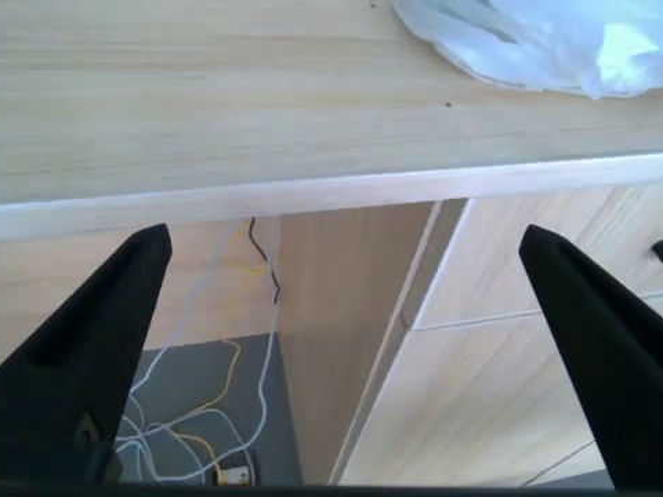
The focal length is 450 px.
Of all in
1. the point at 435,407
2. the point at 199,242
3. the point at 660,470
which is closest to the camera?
the point at 660,470

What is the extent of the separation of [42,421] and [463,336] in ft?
1.143

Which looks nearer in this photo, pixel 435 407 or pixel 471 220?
pixel 471 220

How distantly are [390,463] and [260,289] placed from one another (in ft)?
1.530

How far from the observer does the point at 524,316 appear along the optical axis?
14.79 inches

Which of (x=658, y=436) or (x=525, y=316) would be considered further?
(x=525, y=316)

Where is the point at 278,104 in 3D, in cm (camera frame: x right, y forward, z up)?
(-2.8, 23.5, 7.5)

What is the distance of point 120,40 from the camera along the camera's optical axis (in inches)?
9.19

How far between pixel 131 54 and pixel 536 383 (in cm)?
48.9

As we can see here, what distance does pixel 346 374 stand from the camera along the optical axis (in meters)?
0.531

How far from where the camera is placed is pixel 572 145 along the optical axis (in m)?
0.249

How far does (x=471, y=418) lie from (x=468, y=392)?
0.089 meters

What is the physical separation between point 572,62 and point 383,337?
9.64 inches

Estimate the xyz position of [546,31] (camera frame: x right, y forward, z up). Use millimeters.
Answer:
(108, 233, 110)

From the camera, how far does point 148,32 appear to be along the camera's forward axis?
0.784ft

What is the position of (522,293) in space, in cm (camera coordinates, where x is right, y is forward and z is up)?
(14.5, 34.9, -3.4)

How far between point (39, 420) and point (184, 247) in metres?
0.793

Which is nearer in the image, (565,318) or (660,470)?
(660,470)

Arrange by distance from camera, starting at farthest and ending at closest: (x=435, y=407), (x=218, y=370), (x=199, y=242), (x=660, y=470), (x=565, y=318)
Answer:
(x=218, y=370) > (x=199, y=242) > (x=435, y=407) > (x=565, y=318) > (x=660, y=470)

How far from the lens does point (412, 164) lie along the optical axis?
229 millimetres

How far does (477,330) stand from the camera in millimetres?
376

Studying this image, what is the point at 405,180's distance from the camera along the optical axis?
0.231 m

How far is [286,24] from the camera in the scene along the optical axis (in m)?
0.265
